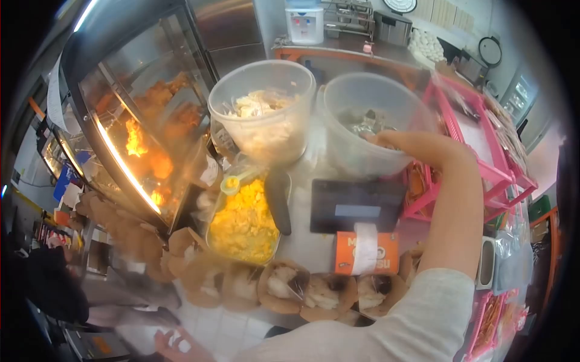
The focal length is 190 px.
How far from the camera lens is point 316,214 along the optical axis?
48.8 cm

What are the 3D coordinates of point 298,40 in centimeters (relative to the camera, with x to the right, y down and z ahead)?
(8.7, -110.1, 107.6)

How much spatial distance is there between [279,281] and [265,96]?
58.6 centimetres

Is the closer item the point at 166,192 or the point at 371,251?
the point at 371,251

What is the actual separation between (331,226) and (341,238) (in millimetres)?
54

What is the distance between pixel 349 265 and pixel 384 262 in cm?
9.7

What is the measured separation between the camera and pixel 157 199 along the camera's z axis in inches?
15.71

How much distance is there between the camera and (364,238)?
41.5 centimetres

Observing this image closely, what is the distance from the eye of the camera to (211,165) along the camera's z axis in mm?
501

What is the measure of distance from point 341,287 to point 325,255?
11.0cm

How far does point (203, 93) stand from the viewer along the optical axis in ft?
1.622

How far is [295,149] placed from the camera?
0.589 meters

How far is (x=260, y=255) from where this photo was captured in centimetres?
49.5

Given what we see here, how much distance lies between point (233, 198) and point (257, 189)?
0.265ft

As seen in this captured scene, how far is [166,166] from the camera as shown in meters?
0.424

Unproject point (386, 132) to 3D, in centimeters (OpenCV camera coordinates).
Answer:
(21.8, -11.8, 35.2)

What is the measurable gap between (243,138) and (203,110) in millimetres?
177

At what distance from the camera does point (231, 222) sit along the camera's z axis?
529mm

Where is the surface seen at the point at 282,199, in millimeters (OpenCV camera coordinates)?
(-11, 31, 479)
